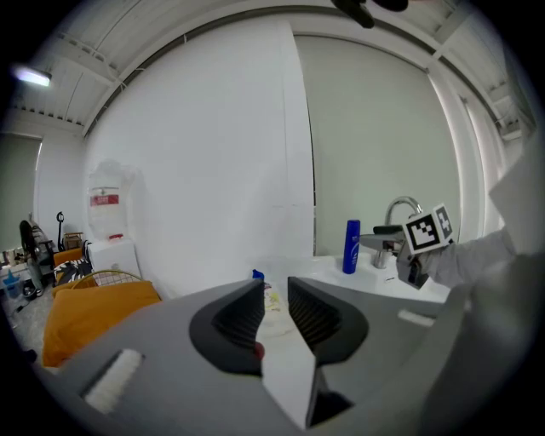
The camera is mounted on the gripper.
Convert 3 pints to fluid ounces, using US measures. Three US pints equal 48 US fluid ounces.
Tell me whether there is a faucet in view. Yes, a curved metal faucet is in view.
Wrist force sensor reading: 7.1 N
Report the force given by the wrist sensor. 7.1 N
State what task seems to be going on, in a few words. Handling items near a sink
which one closer to camera, the spot at column 354, row 286 or the spot at column 266, row 295? The spot at column 266, row 295.
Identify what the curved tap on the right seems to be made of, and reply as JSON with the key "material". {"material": "metal"}
